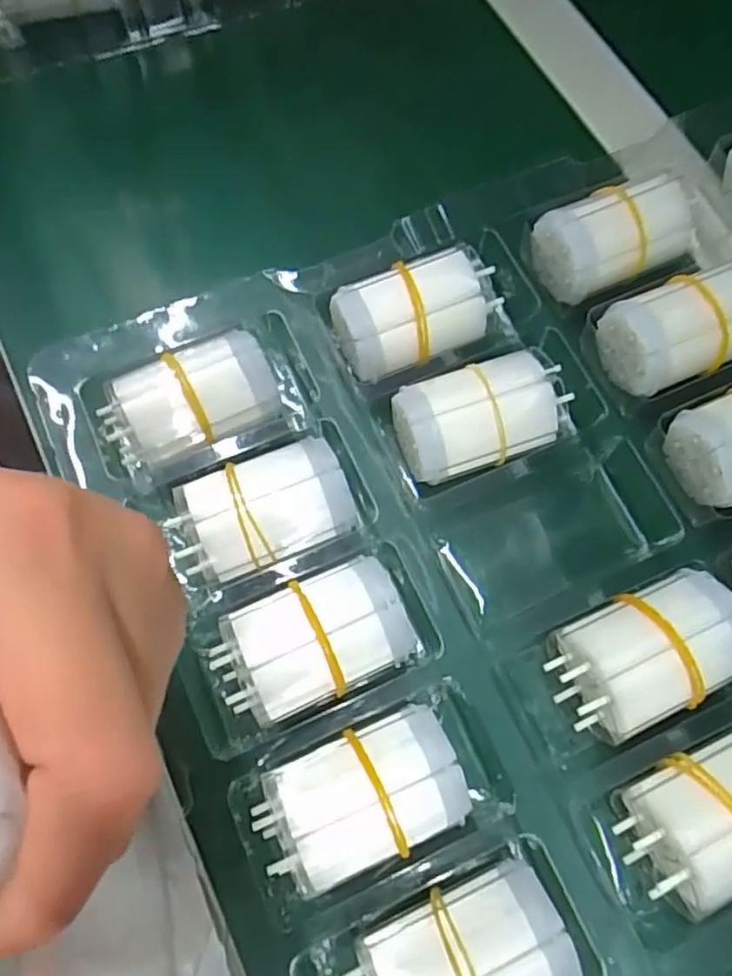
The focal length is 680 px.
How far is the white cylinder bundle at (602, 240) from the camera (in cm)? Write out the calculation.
Endpoints: (533, 269), (687, 198)
True span ≈ 7.2 cm
Apparent span = √((687 − 533)² + (269 − 198)²) = 170 px
Distance from the camera = focal length × true span / apparent span = 680 × 7.2 / 170 = 28.8 cm
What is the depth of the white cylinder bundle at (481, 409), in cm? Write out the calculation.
Endpoints: (401, 453), (572, 395)
True span ≈ 7.1 cm
Apparent span = √((572 − 401)² + (453 − 395)²) = 181 px
Distance from the camera = focal length × true span / apparent span = 680 × 7.1 / 181 = 26.7 cm
